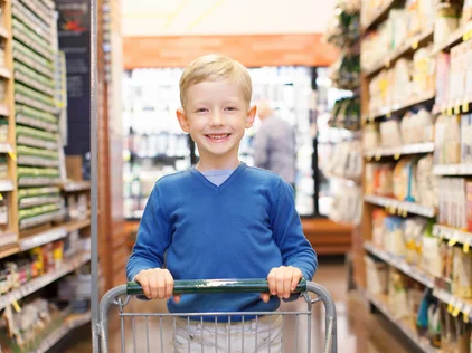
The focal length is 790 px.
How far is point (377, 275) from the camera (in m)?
6.64
